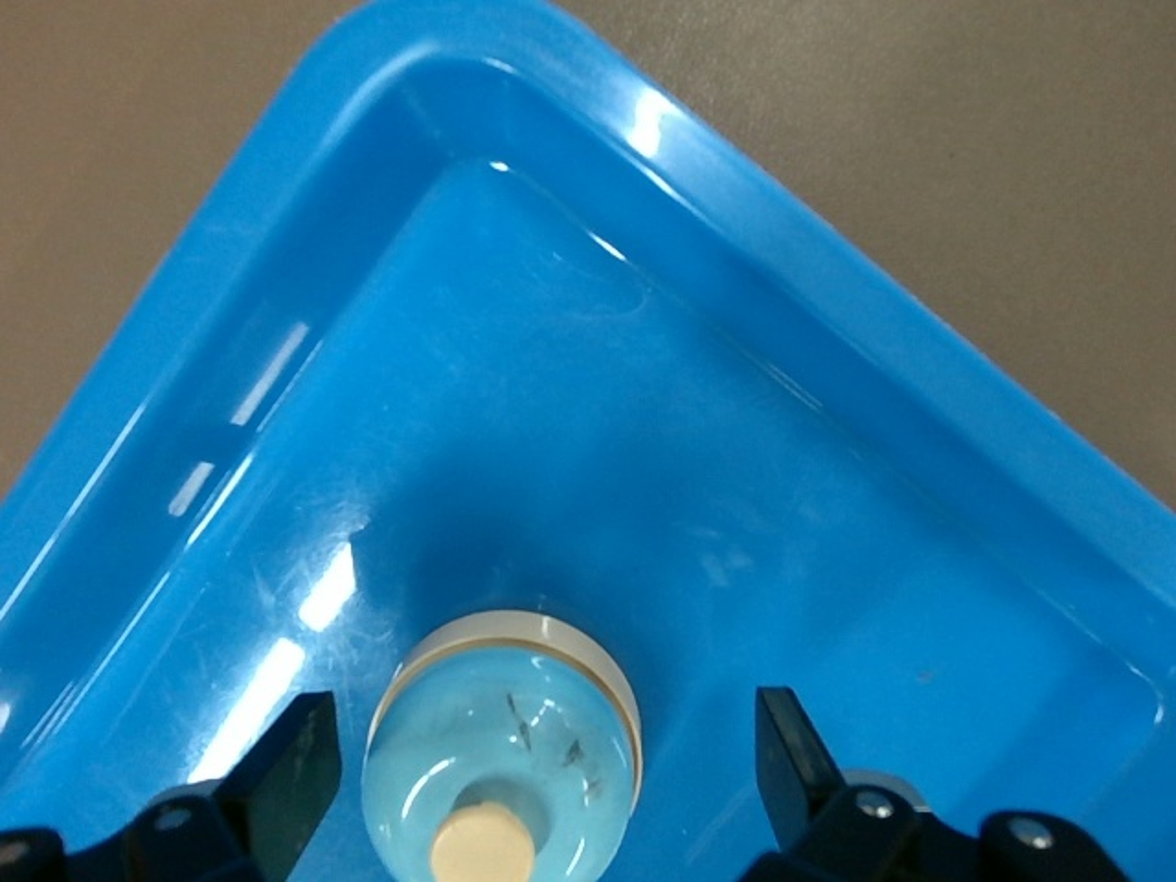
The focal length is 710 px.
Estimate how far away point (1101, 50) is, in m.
0.157
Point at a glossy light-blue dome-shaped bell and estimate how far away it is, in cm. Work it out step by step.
Location: (504, 745)
Edges: (370, 746), (638, 746)
Size in the image = 638 - 370 = 268 px
Physical size ≈ 5.8 cm
Depth = focal length × physical size / size in the image = 710 × 5.8 / 268 = 15.4 cm
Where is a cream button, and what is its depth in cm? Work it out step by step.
Location: (484, 844)
Edges: (434, 842), (531, 842)
Size in the image = 531 - 434 = 97 px
Physical size ≈ 1.8 cm
Depth = focal length × physical size / size in the image = 710 × 1.8 / 97 = 13.2 cm
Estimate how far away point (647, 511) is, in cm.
17.0
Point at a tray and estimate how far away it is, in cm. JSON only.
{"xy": [487, 340], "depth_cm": 16.5}
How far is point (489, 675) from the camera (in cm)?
15.0
